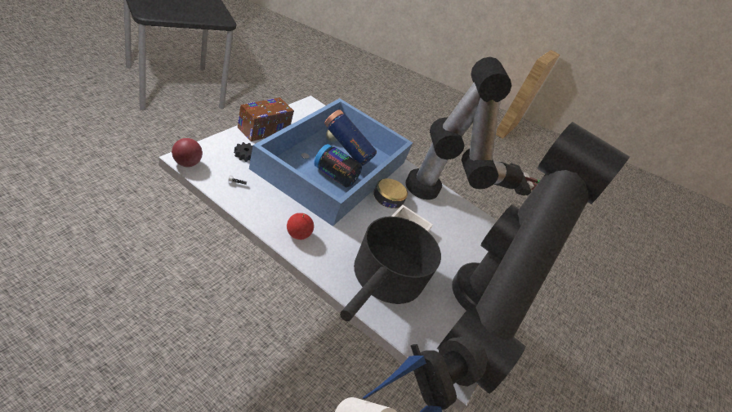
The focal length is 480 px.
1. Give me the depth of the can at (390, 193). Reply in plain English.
Roughly 122cm.
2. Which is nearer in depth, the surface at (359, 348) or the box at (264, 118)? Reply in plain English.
The box at (264, 118) is the nearer one.
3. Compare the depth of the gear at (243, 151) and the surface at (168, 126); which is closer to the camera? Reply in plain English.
The gear at (243, 151) is nearer the lens.
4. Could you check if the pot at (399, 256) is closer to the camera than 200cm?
yes
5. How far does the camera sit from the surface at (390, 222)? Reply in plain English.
107cm or so.
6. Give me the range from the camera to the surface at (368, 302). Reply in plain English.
I'd say 99cm.
